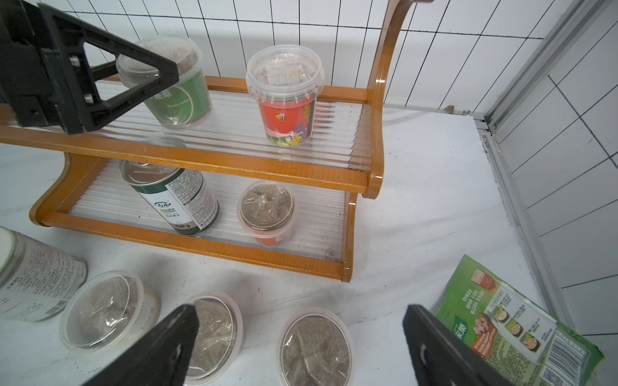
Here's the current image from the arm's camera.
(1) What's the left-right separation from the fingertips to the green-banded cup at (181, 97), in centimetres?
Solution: 12.2 to the left
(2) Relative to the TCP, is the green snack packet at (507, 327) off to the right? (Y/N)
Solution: Y
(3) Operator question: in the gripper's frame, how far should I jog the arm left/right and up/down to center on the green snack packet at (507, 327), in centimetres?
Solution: 24.9 to the right; 16.5 down
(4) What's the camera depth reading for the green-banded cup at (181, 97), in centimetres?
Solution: 21.5
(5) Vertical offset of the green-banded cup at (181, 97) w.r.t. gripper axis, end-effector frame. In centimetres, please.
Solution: 7.2 up
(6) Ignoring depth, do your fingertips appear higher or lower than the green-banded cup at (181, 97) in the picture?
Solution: lower
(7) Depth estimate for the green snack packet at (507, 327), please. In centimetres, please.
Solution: 26.2
